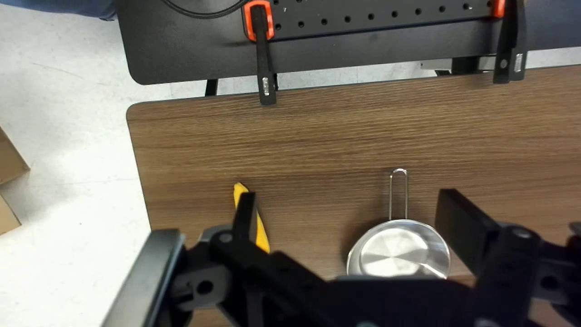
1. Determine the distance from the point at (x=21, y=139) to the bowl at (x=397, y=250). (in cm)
approx. 128.8 centimetres
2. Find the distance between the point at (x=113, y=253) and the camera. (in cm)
approx. 128.6 centimetres
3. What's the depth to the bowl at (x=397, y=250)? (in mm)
approx. 449 millimetres
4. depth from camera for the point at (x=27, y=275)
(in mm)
approx. 1320 millimetres
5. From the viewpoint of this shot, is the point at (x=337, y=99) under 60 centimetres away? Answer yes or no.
yes
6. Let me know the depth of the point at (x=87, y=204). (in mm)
approx. 1221 millimetres
